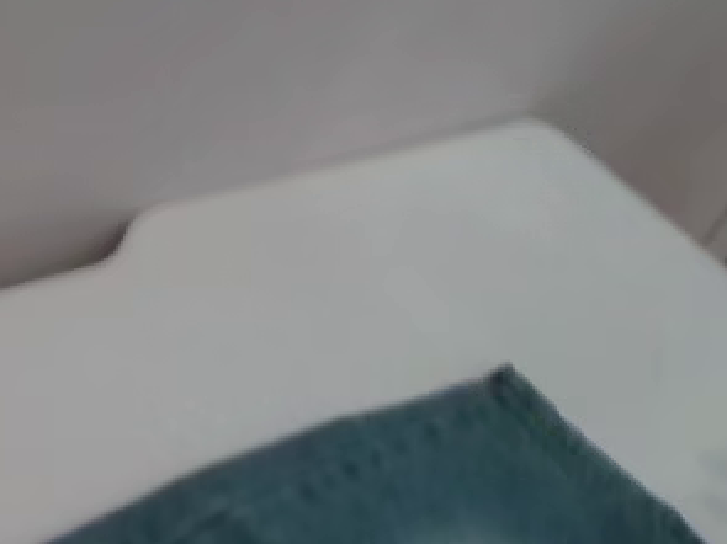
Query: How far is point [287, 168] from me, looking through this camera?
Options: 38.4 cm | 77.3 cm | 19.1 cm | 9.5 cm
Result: 77.3 cm
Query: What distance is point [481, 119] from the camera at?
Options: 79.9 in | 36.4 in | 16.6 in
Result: 36.4 in
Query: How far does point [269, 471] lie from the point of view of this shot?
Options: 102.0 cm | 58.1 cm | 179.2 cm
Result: 58.1 cm
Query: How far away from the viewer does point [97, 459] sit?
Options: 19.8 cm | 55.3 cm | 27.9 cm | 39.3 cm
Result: 55.3 cm
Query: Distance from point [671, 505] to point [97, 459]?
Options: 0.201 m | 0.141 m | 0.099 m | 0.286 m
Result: 0.286 m
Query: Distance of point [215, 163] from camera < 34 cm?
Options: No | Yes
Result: No
